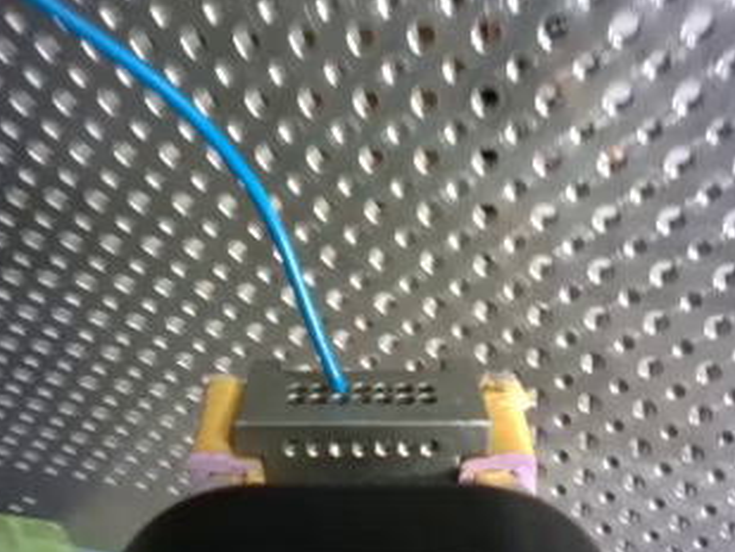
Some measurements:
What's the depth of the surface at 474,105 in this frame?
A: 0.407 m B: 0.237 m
B
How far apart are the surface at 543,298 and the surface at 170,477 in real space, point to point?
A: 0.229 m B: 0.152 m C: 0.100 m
A
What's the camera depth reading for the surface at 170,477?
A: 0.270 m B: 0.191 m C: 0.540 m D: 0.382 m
D
